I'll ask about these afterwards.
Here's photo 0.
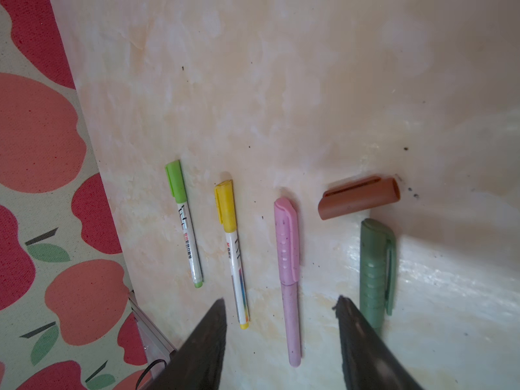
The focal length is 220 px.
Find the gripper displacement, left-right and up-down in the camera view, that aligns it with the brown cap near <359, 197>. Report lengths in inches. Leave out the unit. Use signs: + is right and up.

[1.6, 1.3]

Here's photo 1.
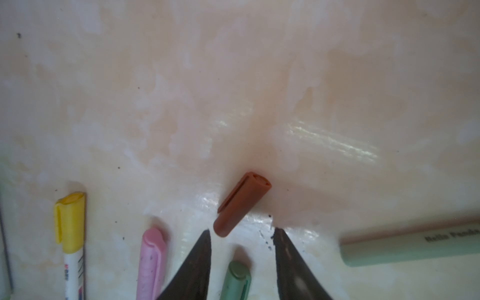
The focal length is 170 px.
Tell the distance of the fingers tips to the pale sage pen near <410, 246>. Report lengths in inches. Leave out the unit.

3.4

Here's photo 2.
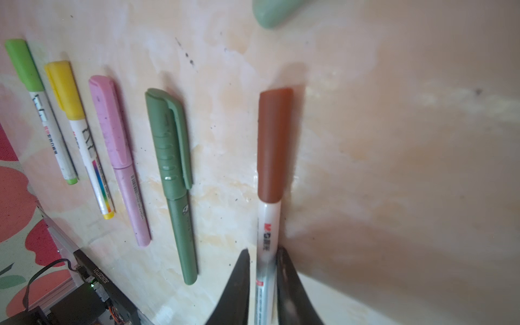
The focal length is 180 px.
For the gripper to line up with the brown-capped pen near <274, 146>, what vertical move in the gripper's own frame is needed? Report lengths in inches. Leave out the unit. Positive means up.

2.4

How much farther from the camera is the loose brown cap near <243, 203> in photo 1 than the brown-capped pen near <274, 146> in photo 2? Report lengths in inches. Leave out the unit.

1.0

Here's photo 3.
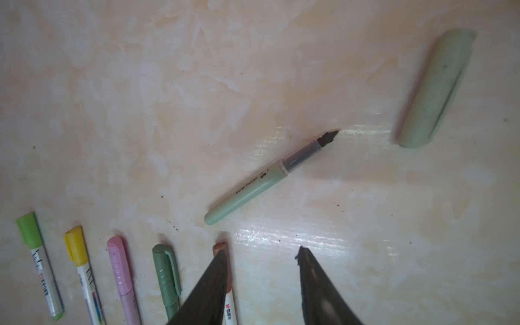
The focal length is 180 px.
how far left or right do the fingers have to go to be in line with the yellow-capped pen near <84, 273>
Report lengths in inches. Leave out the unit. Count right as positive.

-8.0

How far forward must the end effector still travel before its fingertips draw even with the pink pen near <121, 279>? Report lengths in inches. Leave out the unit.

2.1

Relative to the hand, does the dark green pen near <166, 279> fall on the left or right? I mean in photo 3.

left

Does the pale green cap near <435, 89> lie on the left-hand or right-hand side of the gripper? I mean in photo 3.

right

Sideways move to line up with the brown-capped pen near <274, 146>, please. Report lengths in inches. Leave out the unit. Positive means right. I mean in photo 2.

0.2

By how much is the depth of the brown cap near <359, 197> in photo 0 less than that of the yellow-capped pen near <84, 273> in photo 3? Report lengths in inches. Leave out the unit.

3.9

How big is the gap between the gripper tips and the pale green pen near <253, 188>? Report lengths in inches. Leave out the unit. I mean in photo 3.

1.9

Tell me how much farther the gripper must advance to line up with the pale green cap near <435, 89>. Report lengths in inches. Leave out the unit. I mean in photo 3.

1.5

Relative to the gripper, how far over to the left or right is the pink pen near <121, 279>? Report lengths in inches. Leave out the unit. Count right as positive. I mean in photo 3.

-5.8

